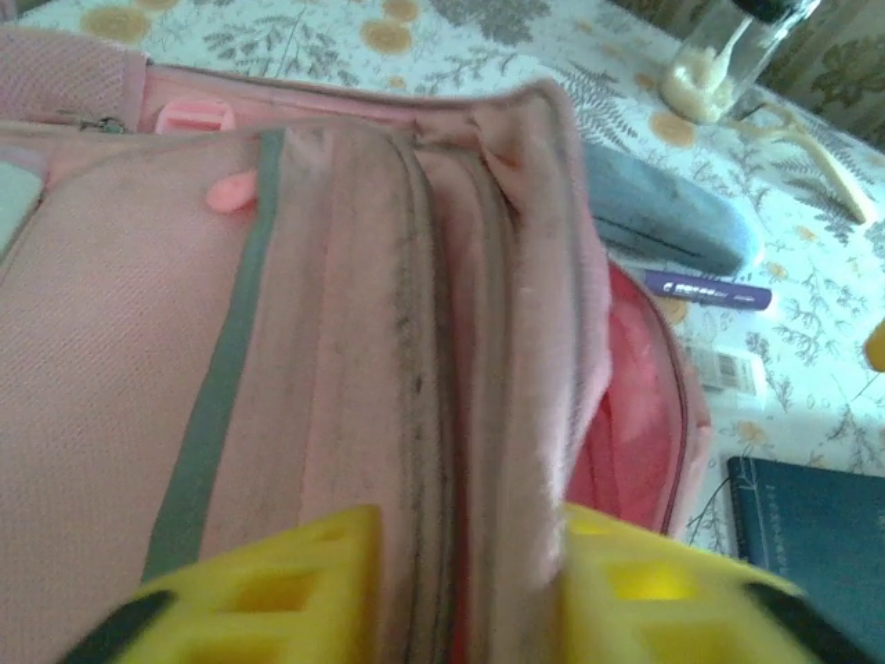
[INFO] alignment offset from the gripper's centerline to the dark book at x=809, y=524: right 186 millimetres / down 139 millimetres
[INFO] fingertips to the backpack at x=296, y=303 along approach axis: 103 millimetres
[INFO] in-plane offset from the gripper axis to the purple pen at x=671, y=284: right 138 millimetres / down 48 millimetres
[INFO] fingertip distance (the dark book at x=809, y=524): 269 millimetres
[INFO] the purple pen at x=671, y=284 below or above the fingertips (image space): above
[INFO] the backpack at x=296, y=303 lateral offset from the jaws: left 54 millimetres
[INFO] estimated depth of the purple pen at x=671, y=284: 336 millimetres
